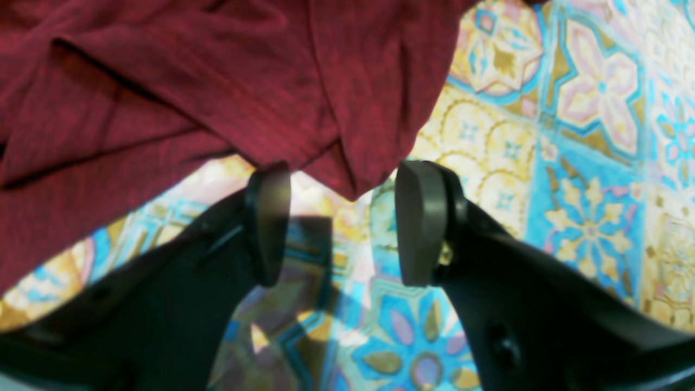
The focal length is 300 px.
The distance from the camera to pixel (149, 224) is 11 cm.
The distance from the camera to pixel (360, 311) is 13 cm.
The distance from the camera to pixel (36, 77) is 11 cm.
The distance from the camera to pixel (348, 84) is 14 cm.
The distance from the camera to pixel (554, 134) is 18 cm.
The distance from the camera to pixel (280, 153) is 13 cm.
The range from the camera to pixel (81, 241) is 11 cm.
